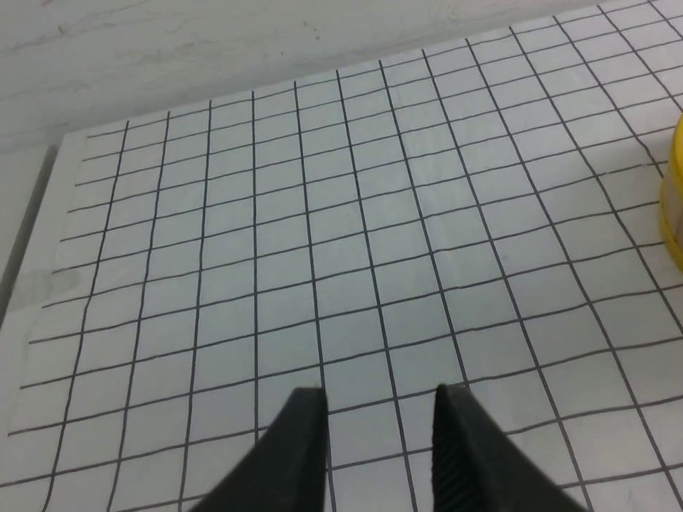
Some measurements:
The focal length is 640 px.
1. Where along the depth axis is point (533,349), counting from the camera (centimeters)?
44.1 cm
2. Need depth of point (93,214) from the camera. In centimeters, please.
65.6 cm
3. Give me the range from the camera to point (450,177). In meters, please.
0.579 m
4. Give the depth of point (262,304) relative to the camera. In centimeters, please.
52.4 cm
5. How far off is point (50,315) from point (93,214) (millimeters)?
128 mm
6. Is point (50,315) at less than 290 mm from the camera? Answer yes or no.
no
